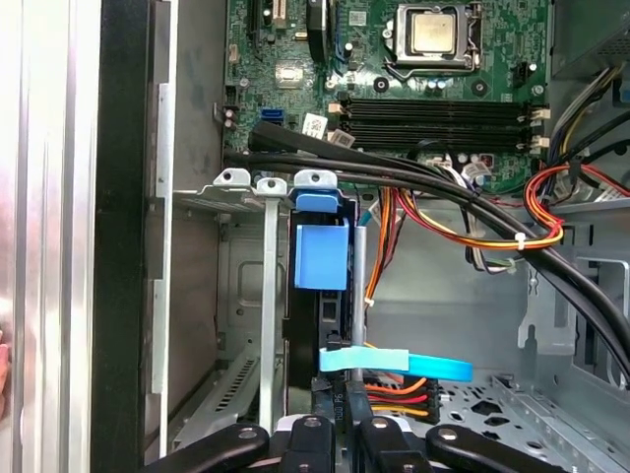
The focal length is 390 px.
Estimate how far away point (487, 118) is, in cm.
28.9
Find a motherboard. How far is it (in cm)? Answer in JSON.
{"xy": [390, 74], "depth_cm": 29.6}
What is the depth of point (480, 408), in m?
0.265
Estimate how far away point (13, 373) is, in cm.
32.2
